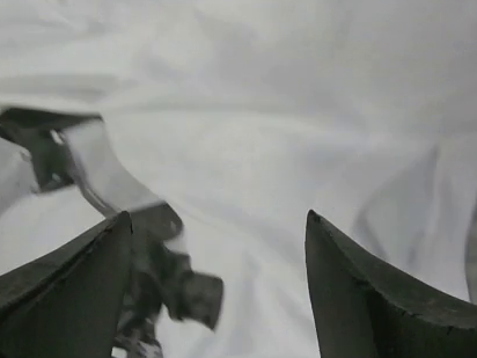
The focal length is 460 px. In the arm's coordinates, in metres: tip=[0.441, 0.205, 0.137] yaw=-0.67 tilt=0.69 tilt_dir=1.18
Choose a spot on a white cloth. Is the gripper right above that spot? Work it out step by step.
White cloth: at (284, 53)
Where the gripper would land: (273, 155)
Offset right in the image ≈ 0.005 m
Offset up in the image ≈ 0.058 m
Image right, in the arm's axes = (cos(yaw), sin(yaw)) = (cos(-0.67), sin(-0.67)) = (0.784, -0.621)
Image up, in the arm's axes = (-sin(yaw), cos(yaw)) = (0.621, 0.784)
Move = offset right × image right + offset up × image up = 0.005 × (0.784, -0.621) + 0.058 × (0.621, 0.784) = (0.040, 0.042) m
New position = tip + move = (0.441, 0.205) + (0.040, 0.042) = (0.481, 0.247) m
Distance to move = √(0.040² + 0.042²) = 0.058 m
Lined up (within 0.02 m)? 0.058 ≥ 0.02, so no
